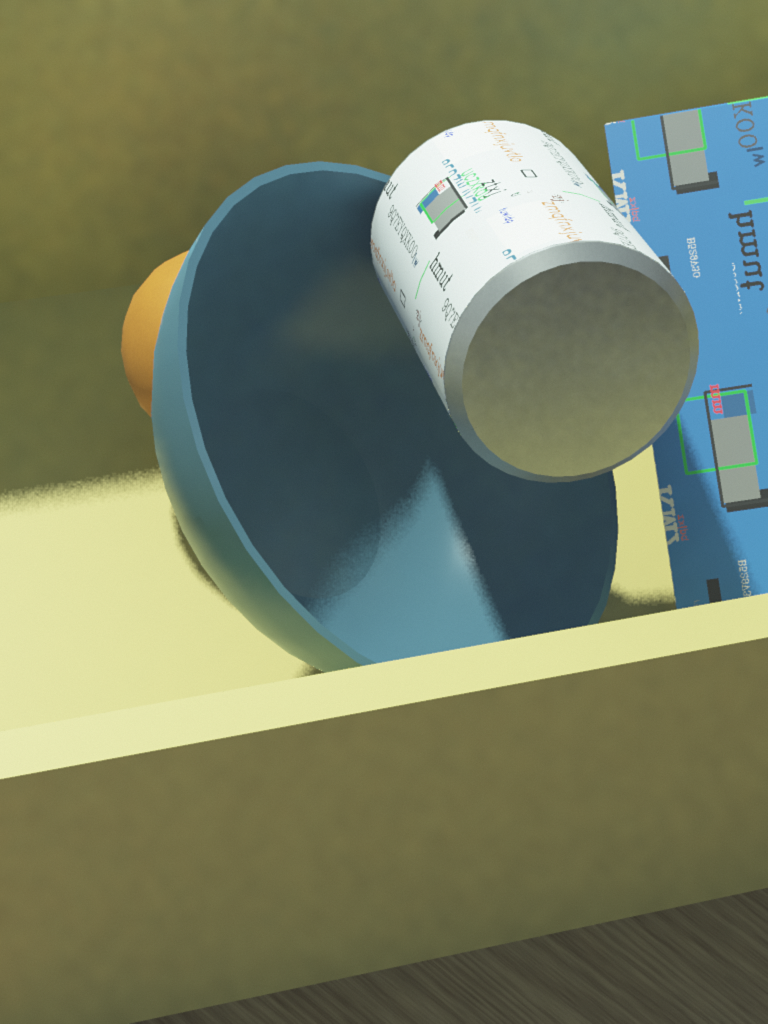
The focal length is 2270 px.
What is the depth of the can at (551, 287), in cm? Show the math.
True span ~ 7.2 cm
Edges: (420, 357), (642, 240)
Span in the image = sqrt((642 - 420)**2 + (357 - 240)**2) = 251 px
Depth = focal length * true span / span in the image = 2270 * 7.2 / 251 = 65.1 cm
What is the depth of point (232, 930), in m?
0.658
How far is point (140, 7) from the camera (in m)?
0.745
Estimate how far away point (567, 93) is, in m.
0.835
